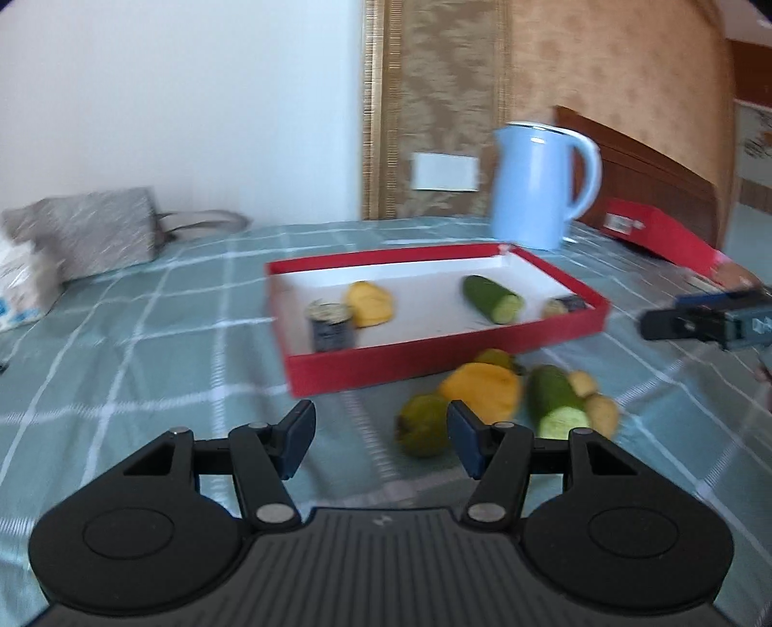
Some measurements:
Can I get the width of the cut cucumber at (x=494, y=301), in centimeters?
roughly 3.3 centimeters
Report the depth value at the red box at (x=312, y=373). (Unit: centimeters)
roughly 22.5 centimeters
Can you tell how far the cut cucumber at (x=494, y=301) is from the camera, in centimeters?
roughly 32.0 centimeters
